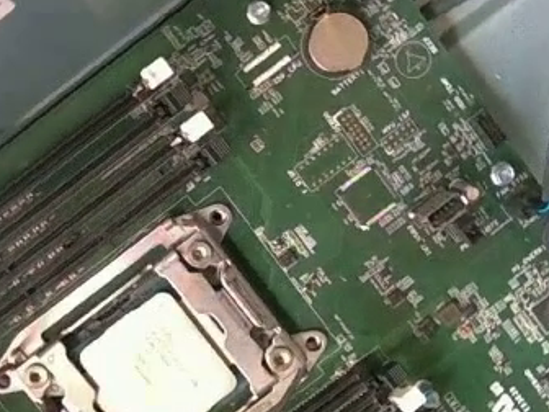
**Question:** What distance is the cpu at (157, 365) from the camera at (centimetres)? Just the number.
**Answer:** 21.7

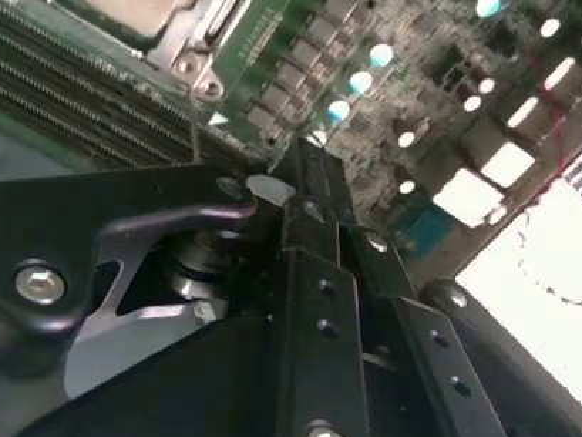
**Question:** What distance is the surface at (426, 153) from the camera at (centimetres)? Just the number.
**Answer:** 24.0

